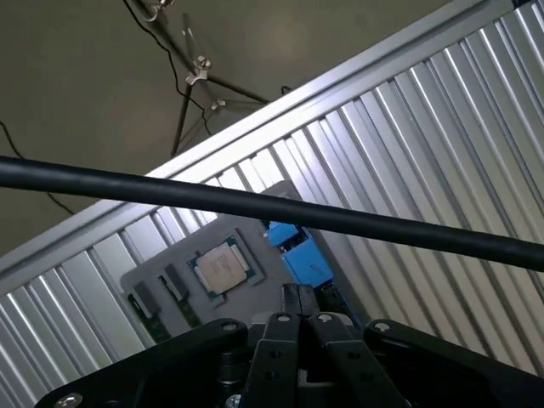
- Can you estimate how wide the small silver chip near [223, 268] actually is?
[1] 4.9 cm [2] 8.7 cm
- 1
